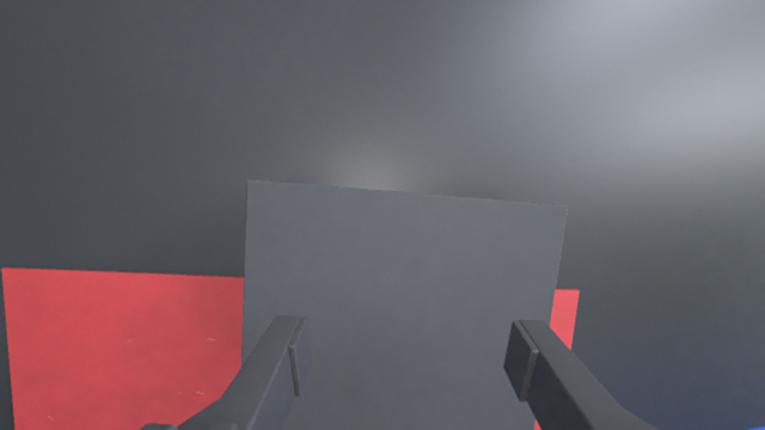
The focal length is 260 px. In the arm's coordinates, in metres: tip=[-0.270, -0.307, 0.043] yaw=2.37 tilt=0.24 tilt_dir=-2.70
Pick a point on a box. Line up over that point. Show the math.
Box: pixel (399, 300)
Going straight down, the gripper lands at: (398, 306)
Offset right in the picture: about 0.000 m
Offset up in the picture: about 0.003 m
Picture right, in the arm's axes = (cos(yaw), sin(yaw)) = (cos(2.37), sin(2.37)) = (-0.717, 0.697)
Picture up, in the arm's axes = (-sin(yaw), cos(yaw)) = (-0.697, -0.717)
Move = offset right * picture right + offset up * picture up = 0.000 * (-0.717, 0.697) + 0.003 * (-0.697, -0.717) = (-0.002, -0.002) m
Target = tip + move = (-0.270, -0.307) + (-0.002, -0.002) = (-0.272, -0.309) m
Distance to move = sqrt((-0.002)^2 + (-0.002)^2) = 0.003 m
Lined up already (within 0.02 m)? 0.003 < 0.02, so yes
